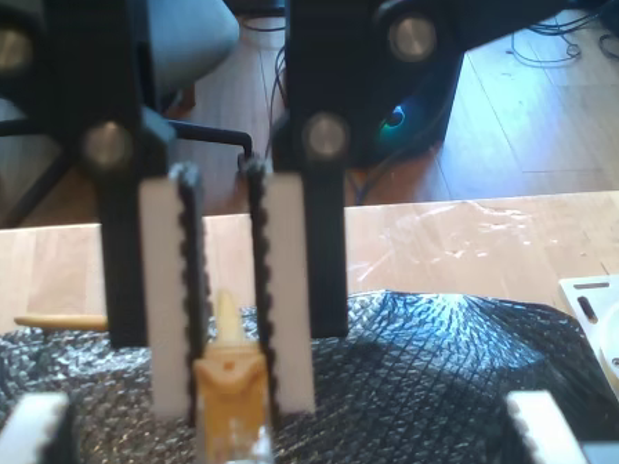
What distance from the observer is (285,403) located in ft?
0.44

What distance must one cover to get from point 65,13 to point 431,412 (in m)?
0.43

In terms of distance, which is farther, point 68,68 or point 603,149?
point 603,149

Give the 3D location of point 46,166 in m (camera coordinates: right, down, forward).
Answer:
(-0.591, -0.147, 1.890)

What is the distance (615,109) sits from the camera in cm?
214.7

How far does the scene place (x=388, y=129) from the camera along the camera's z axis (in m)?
1.87

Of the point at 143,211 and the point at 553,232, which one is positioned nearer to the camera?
the point at 143,211

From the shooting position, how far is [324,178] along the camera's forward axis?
0.423 feet

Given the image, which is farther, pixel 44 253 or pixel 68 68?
pixel 44 253

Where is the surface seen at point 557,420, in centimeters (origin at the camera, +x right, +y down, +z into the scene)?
(3.5, 2.6, 12.1)

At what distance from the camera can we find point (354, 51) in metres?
0.12

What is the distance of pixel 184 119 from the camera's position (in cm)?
199.1

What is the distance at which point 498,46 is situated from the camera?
232.6 cm

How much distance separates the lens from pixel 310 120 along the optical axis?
125 mm

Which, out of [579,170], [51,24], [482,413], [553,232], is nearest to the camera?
[51,24]

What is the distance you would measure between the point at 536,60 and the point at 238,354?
2.30m

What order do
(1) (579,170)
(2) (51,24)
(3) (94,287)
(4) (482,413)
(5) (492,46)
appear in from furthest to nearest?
1. (5) (492,46)
2. (1) (579,170)
3. (3) (94,287)
4. (4) (482,413)
5. (2) (51,24)

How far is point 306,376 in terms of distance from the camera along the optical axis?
135mm

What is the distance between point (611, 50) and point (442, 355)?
6.726 ft

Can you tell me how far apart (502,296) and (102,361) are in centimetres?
33.5

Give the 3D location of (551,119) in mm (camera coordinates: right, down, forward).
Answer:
(603, -280, 2101)

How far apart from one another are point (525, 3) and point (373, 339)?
0.44 m

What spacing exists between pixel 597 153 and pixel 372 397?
165.8cm
